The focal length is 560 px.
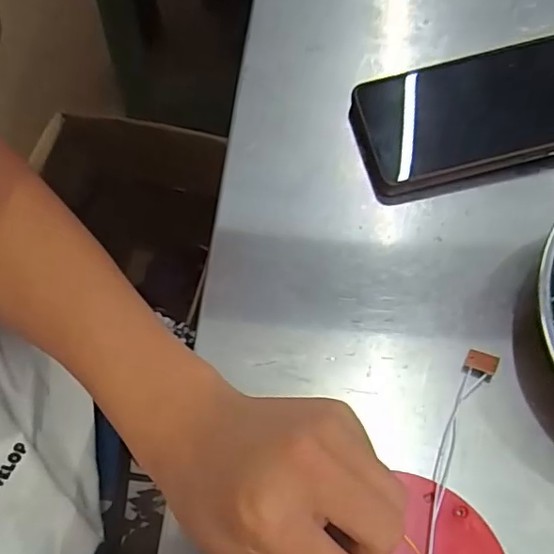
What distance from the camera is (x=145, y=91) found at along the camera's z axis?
1658 millimetres

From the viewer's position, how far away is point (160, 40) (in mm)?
1467

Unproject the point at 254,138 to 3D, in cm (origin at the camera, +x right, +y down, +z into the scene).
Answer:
(-1.4, -8.2, 38.1)

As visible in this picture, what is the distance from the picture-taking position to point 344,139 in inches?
15.04

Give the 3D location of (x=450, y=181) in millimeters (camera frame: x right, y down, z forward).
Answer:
(105, -53, 357)

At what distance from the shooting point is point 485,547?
0.26m

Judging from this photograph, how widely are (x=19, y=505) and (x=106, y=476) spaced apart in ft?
0.27

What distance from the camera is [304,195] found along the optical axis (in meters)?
0.36

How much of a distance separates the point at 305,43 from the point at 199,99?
1206mm

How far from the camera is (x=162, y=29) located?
4.738ft

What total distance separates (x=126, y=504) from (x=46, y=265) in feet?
0.78

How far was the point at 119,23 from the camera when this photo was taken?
1426 millimetres

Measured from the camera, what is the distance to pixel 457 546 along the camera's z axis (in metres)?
0.26

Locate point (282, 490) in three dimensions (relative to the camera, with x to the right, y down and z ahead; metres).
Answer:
(0.002, 0.081, 0.200)

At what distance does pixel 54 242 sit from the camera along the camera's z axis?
31.1 centimetres
